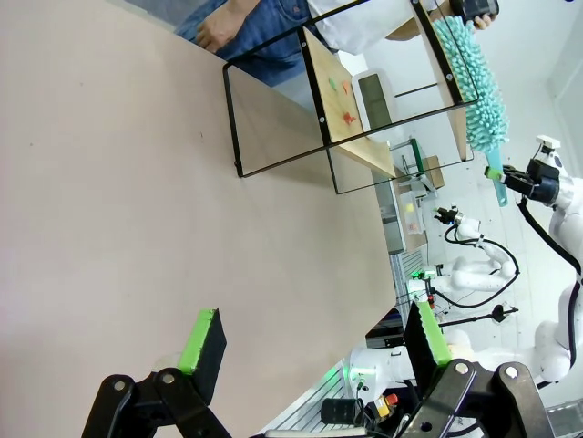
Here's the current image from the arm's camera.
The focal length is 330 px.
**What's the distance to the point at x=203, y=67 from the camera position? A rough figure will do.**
Around 19in.

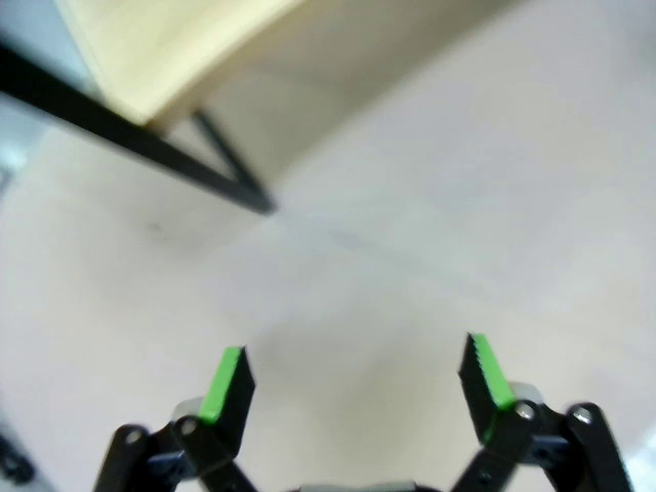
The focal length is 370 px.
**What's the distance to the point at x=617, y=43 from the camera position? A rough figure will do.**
Around 10in.

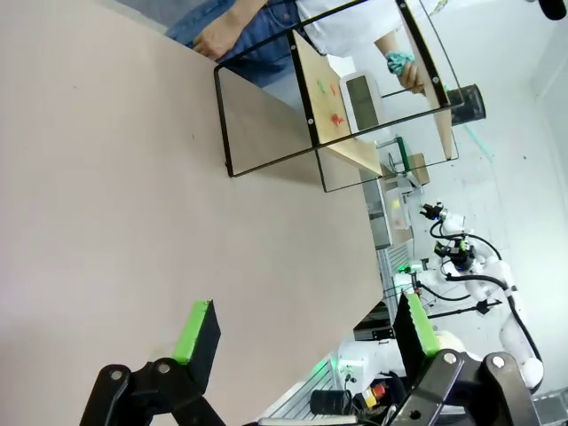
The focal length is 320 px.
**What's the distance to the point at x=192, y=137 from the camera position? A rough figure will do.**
Around 18in.

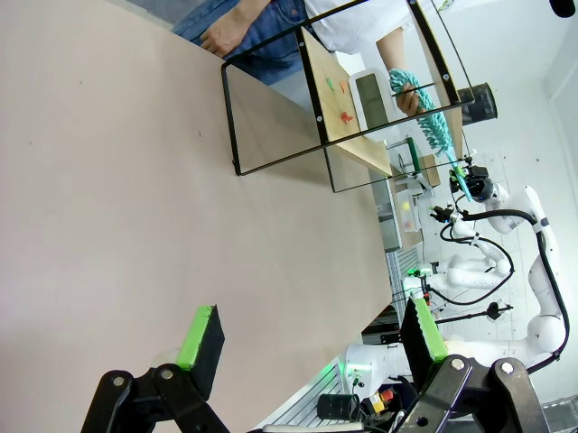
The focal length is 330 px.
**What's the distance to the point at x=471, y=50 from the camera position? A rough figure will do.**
Around 85in.

